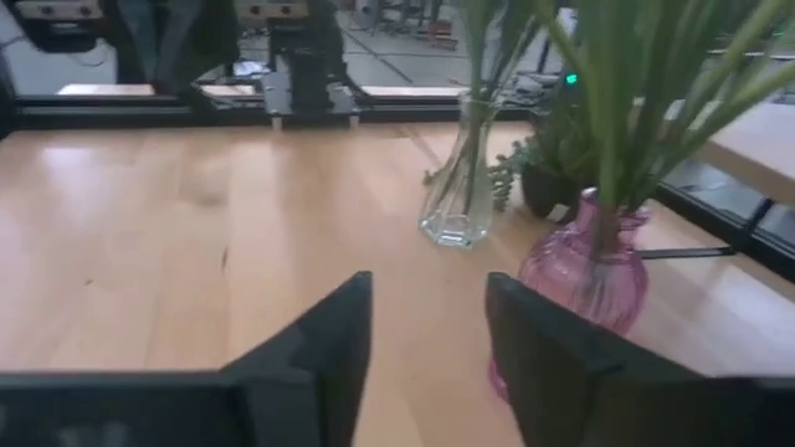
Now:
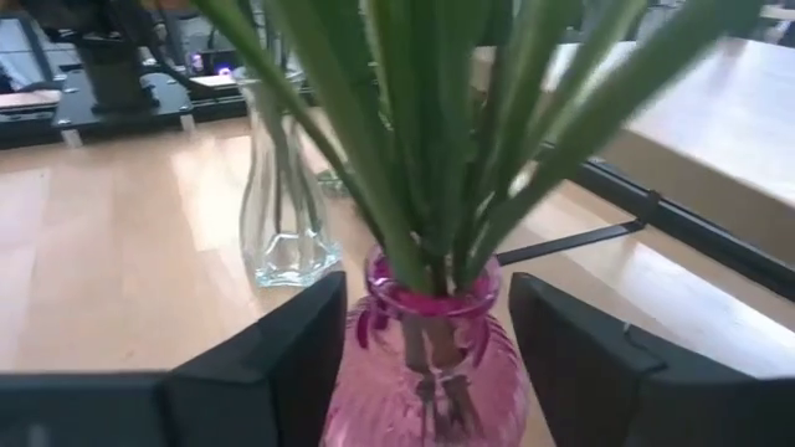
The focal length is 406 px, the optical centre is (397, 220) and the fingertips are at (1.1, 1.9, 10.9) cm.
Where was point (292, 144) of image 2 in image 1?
[481, 149]
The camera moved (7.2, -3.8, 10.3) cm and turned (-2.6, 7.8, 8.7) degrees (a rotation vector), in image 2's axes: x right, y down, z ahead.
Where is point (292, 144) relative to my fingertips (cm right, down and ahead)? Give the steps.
Same point in image 1: (481, 149)
Lens distortion: small
Without the rotation = (481, 149) rotated by (2.6, -7.8, -8.7) degrees = (412, 124)
Parallax in x = 412 - 292 = 120 px
Pixels from centre = 412 - 397 = 15 px
Depth = (focal length * move right - pixels from centre * move ahead) / parallax = (406 * 7.2 - 15 * 10.3) / 120 = (2923.2 - 154.5) / 120 = 2768.7 / 120 = 23.1 cm
Right of the camera = (x - centre x) * depth / focal length = (292 - 397) * 23.1 / 406 = -6.0 cm
Down from the camera = (y - centre y) * depth / focal length = (144 - 220) * 23.1 / 406 = -4.3 cm
From the fingertips = (right, down, depth) - fingertips = (-6.0, -4.3, 23.1) - (1.1, 1.9, 10.9) = (-7.1, -6.2, 12.2) cm
Between the fingers? no
